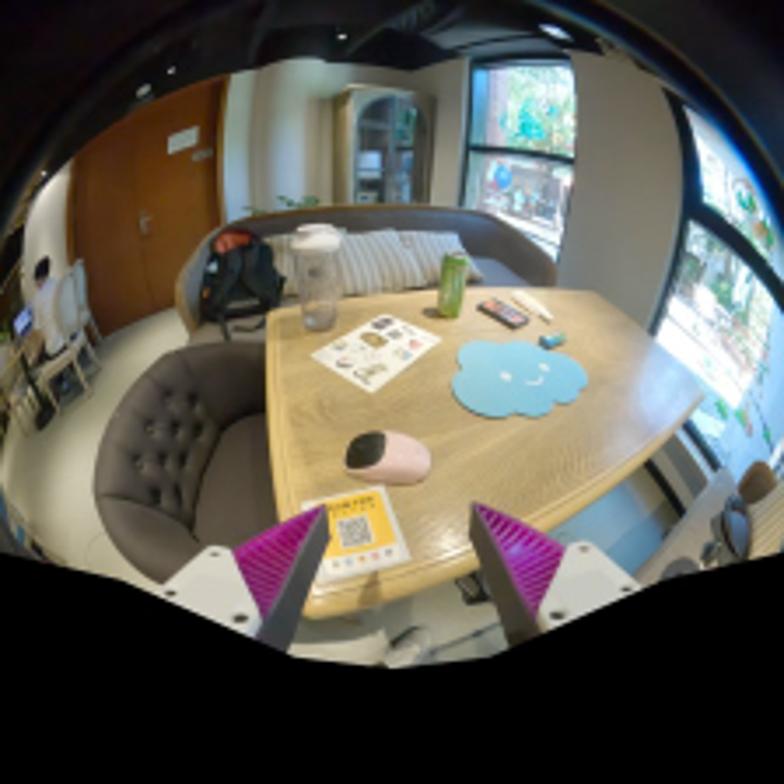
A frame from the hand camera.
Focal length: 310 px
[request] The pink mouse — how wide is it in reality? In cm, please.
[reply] That'd be about 6.3 cm.
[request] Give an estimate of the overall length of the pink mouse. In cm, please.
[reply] 9.7 cm, roughly.
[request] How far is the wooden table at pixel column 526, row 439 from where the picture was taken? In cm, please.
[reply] It's 41.8 cm away.
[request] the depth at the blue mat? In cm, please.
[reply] It's about 51.9 cm away.
